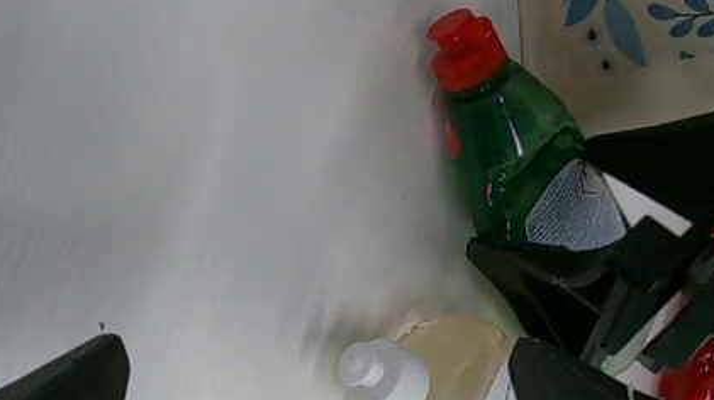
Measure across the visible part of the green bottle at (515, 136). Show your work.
True span: about 5.7 cm
Opposite edges: (456, 167), (567, 109)
Apparent span = sqrt((567 - 456)^2 + (167 - 109)^2) = 125 px
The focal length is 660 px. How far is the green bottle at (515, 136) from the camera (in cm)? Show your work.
Depth = focal length * true span / apparent span = 660 * 5.7 / 125 = 30.1 cm
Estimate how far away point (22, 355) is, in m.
0.208
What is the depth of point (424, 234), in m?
0.316
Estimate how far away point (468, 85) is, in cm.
28.3
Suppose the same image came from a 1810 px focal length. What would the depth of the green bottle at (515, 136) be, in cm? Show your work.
Depth = focal length * true span / apparent span = 1810 * 5.7 / 125 = 82.5 cm
